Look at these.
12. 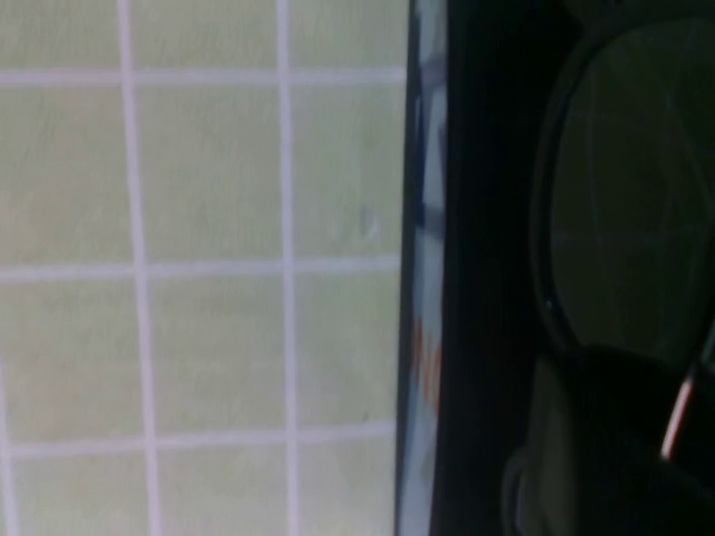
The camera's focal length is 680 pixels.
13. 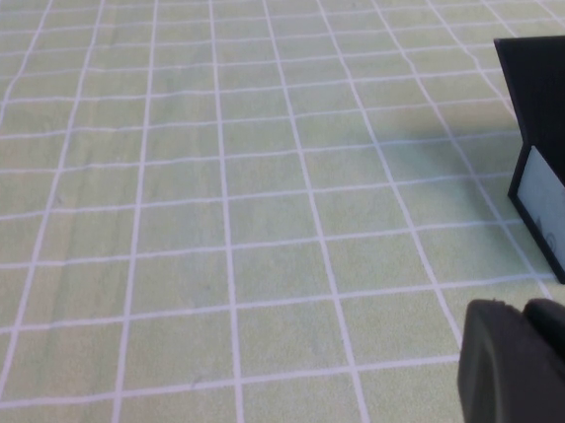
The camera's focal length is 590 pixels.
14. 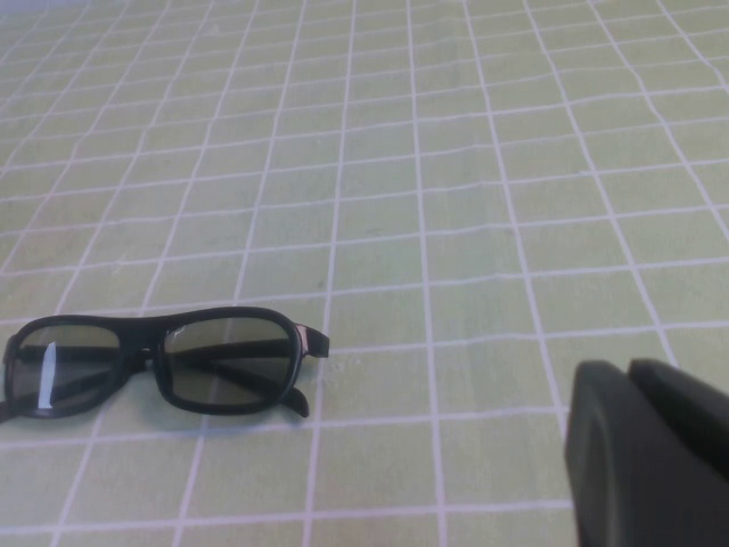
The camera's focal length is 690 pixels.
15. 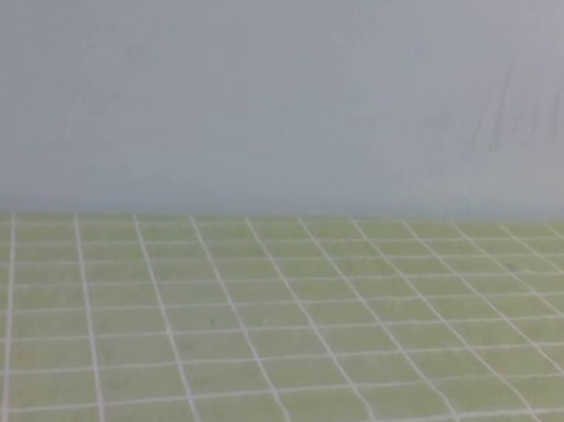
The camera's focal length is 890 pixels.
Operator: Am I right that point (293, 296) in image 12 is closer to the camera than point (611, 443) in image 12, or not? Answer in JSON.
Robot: {"value": false}
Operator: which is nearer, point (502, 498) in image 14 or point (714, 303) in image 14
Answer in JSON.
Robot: {"value": "point (502, 498) in image 14"}
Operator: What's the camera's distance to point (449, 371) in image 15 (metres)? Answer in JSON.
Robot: {"value_m": 0.537}
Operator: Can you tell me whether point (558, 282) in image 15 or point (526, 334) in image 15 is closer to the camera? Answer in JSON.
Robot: {"value": "point (526, 334) in image 15"}
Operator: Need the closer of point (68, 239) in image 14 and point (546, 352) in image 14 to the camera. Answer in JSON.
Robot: {"value": "point (546, 352) in image 14"}
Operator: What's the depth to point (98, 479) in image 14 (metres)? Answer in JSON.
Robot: {"value_m": 0.287}
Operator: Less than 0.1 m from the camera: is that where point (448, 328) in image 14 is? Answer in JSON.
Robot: {"value": false}
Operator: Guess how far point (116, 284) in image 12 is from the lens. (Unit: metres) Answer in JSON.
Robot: {"value_m": 0.185}
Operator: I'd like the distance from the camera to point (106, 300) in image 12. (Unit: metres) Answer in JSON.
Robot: {"value_m": 0.185}
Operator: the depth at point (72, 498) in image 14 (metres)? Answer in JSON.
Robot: {"value_m": 0.281}
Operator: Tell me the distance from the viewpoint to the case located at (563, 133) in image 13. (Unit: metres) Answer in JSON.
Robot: {"value_m": 0.292}
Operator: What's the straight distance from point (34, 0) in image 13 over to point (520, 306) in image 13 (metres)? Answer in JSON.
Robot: {"value_m": 0.484}
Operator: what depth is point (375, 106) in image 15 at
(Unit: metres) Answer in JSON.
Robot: {"value_m": 0.772}
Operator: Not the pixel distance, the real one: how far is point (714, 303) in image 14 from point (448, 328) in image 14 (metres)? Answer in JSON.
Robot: {"value_m": 0.119}
